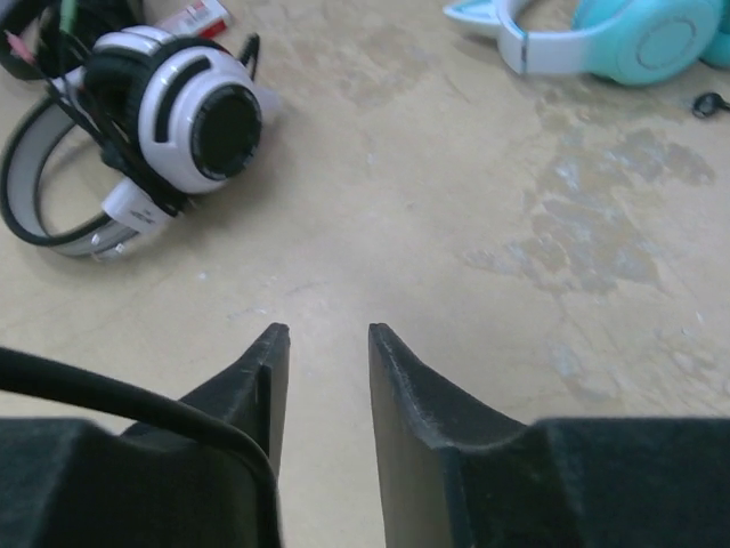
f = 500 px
Question: Keeping the white-and-black headset near (164, 97) where it is, which way must the teal headset near (634, 40) be moved to reach it, right or left?
Answer: left

Question: Would you say the white-and-black headset near (164, 97) is narrower than 200 mm? Answer yes or no.
Answer: yes

